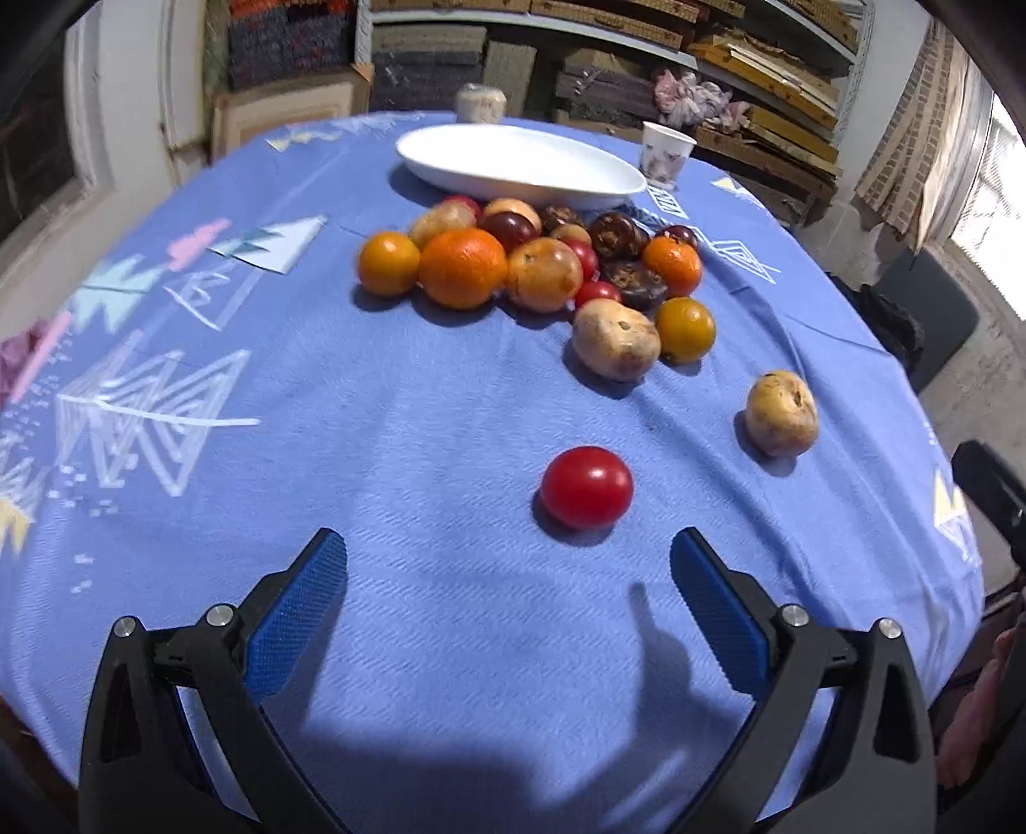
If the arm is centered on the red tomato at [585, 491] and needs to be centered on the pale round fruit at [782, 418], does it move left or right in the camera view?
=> right
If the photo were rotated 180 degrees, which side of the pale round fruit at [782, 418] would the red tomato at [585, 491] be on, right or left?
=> right
